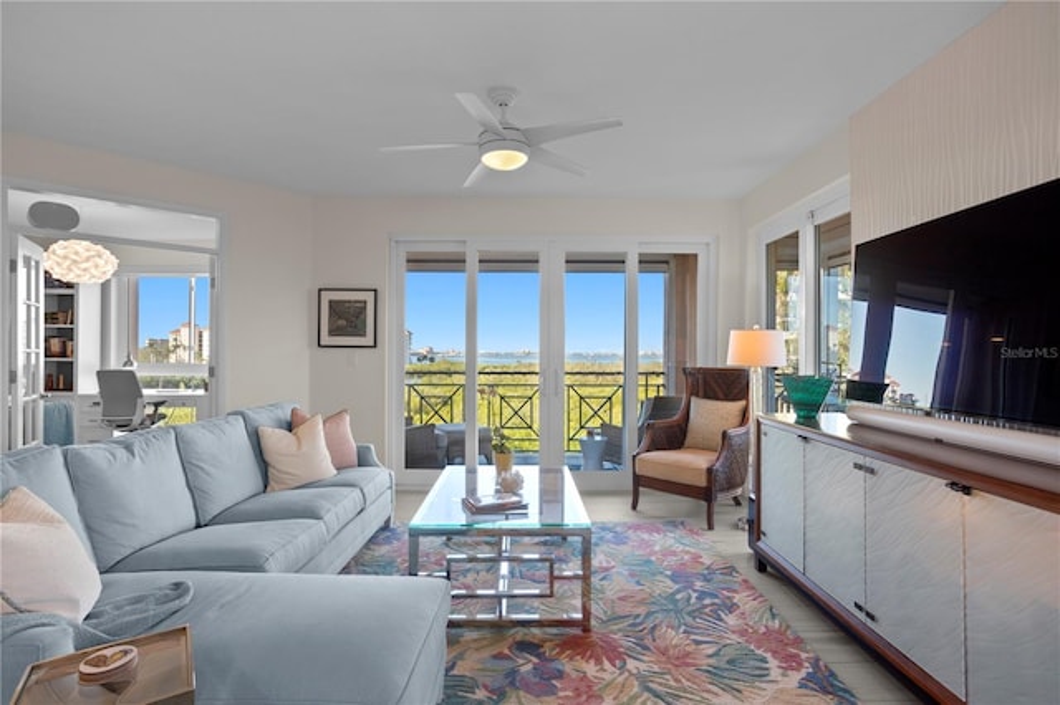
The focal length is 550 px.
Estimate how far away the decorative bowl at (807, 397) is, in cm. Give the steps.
Edge pixels: (781, 381), (833, 381)
True size ~ 27.5 cm
Apparent size = 833 - 781 = 52 px
Distance = focal length * true size / apparent size = 550 * 27.5 / 52 = 290.9 cm
